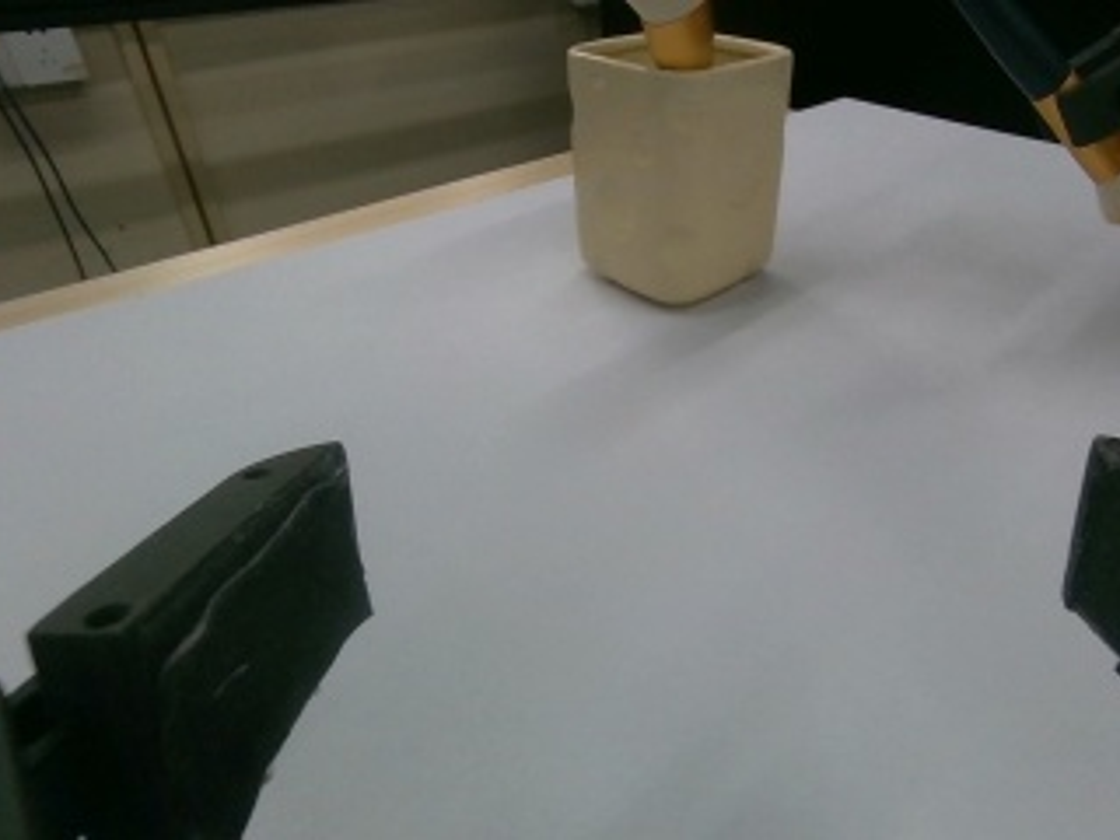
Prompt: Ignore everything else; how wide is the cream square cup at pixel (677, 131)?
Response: 4 inches

